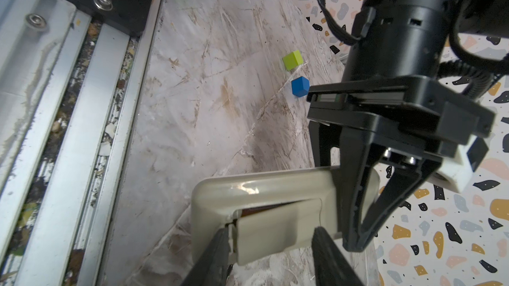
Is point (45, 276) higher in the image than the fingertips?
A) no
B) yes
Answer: A
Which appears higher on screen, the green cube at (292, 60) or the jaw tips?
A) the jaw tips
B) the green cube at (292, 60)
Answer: B
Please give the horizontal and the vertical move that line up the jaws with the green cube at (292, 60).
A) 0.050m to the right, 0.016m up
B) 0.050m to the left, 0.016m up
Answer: A
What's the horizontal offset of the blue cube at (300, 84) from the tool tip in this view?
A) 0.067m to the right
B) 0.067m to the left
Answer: A
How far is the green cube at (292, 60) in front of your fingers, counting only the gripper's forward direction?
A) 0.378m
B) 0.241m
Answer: A
